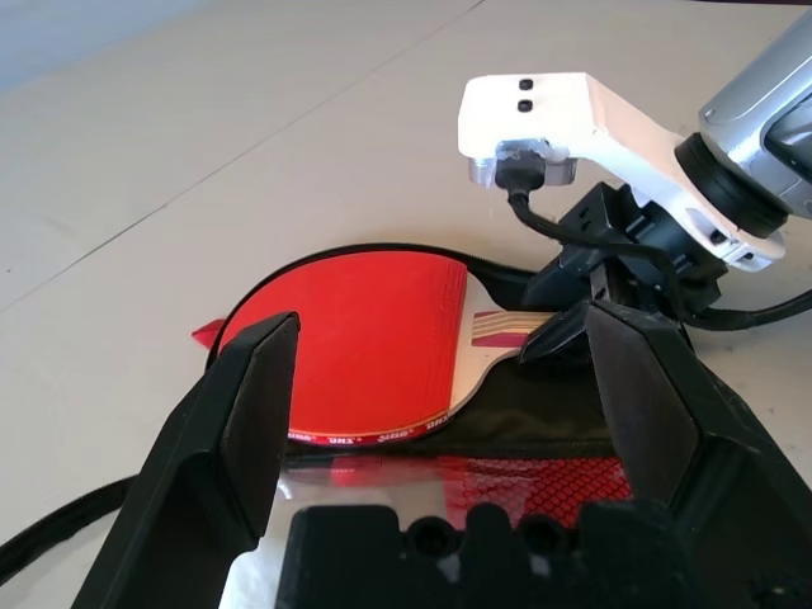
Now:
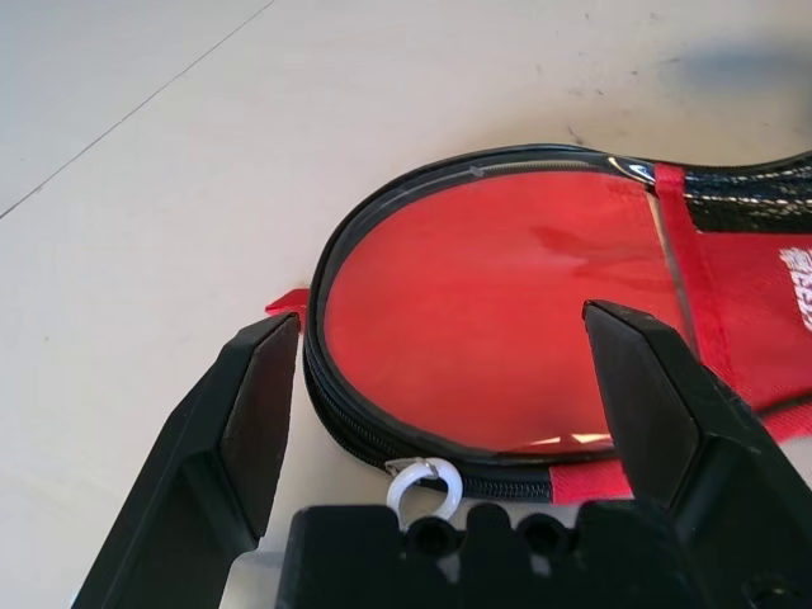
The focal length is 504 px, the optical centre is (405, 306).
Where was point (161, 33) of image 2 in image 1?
[272, 87]
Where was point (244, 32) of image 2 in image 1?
[343, 95]
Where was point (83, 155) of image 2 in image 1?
[202, 182]
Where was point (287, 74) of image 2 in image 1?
[379, 136]
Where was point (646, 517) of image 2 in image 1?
on the gripper
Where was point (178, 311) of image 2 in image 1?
hidden
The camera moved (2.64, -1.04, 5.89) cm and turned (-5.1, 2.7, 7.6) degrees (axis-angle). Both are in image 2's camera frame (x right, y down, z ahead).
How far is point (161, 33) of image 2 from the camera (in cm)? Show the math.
In image 1: (272, 87)
Lens distortion: small
With the camera's turn undone = (272, 87) rotated by (5.1, -2.7, -7.6) degrees = (207, 50)
Disparity in x = 207 - 161 = 46 px
Pixels from centre = 207 - 405 = -198 px
Depth = (focal length × move right - pixels from centre × move ahead) / disparity = (504 × 2.64 - (-198) × 5.89) / 46 = (1330.56 - (-1166.22)) / 46 = 2496.78 / 46 = 54.3 cm
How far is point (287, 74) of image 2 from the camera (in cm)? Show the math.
In image 1: (379, 136)
Lens distortion: small
With the camera's turn undone = (379, 136) rotated by (5.1, -2.7, -7.6) degrees = (328, 90)
Disparity in x = 328 - 287 = 41 px
Pixels from centre = 328 - 405 = -77 px
Depth = (focal length × move right - pixels from centre × move ahead) / disparity = (504 × 2.64 - (-77) × 5.89) / 41 = (1330.56 - (-453.53)) / 41 = 1784.09 / 41 = 43.5 cm
